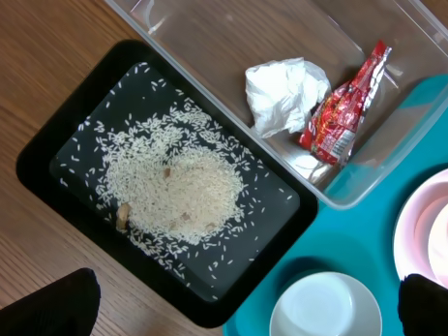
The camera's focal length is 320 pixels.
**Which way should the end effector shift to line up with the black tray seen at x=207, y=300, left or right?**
left

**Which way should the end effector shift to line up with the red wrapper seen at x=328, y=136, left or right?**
right

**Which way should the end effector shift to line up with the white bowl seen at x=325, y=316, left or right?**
right

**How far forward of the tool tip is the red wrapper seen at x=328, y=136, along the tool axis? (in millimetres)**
258 millimetres

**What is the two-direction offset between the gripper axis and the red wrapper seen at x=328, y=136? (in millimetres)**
right: 85 millimetres and down: 41 millimetres

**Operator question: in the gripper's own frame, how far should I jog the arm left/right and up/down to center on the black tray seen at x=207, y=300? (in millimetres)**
left: 50 millimetres and down: 221 millimetres

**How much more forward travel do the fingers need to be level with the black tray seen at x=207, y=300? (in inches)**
7.6 inches

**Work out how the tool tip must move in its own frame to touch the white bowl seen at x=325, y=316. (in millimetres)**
right: 89 millimetres, down: 241 millimetres and forward: 189 millimetres

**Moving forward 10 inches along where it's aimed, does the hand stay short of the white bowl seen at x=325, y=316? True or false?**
false

